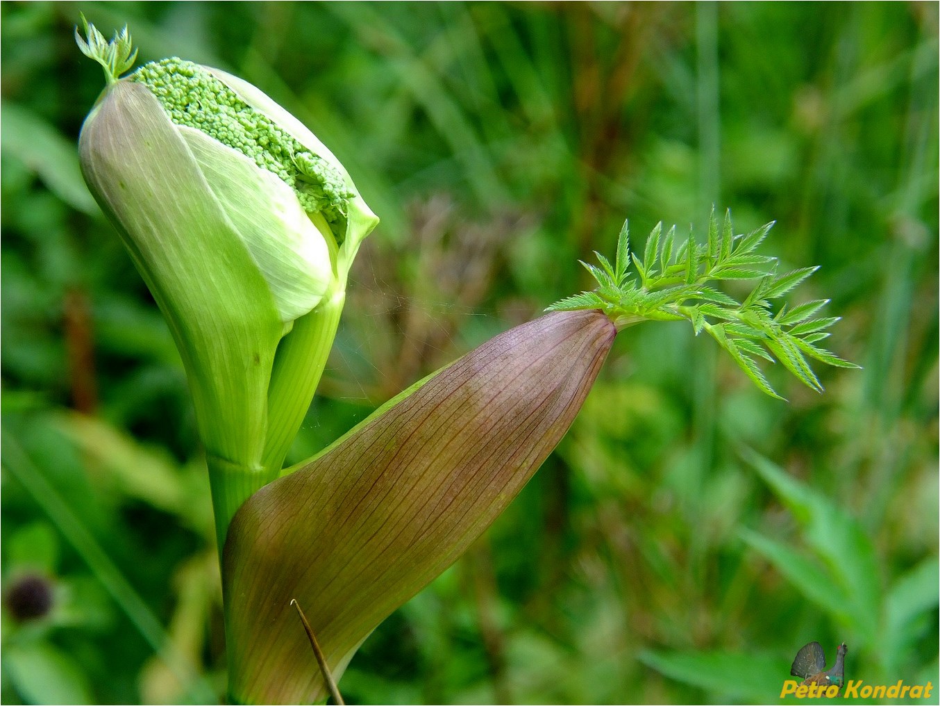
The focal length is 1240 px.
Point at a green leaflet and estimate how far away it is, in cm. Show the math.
Position in the image: (709, 304)
Edge pixels: (584, 265), (855, 366)
Apparent size = √((855 - 584)² + (366 - 265)²) = 289 px
Actual size ≈ 4.1 cm
Distance = focal length × actual size / apparent size = 1240 × 4.1 / 289 = 17.6 cm
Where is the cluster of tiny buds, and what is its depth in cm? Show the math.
Position in the image: (244, 132)
Edge pixels: (146, 64), (345, 203)
Apparent size = √((345 - 146)² + (203 - 64)²) = 243 px
Actual size ≈ 3.5 cm
Distance = focal length × actual size / apparent size = 1240 × 3.5 / 243 = 17.9 cm
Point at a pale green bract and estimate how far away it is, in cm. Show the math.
Position in the image: (226, 244)
Edge pixels: (125, 29), (279, 470)
Apparent size = √((279 - 125)² + (470 - 29)²) = 467 px
Actual size ≈ 6.8 cm
Distance = focal length × actual size / apparent size = 1240 × 6.8 / 467 = 18.1 cm
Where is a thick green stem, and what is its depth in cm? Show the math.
Position in the image: (300, 374)
Edge pixels: (266, 472), (336, 281)
Apparent size = √((336 - 266)² + (472 - 281)²) = 203 px
Actual size ≈ 3.1 cm
Distance = focal length × actual size / apparent size = 1240 × 3.1 / 203 = 18.9 cm
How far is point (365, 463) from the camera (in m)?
0.184
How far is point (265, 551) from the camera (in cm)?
18.9
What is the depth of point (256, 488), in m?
0.192
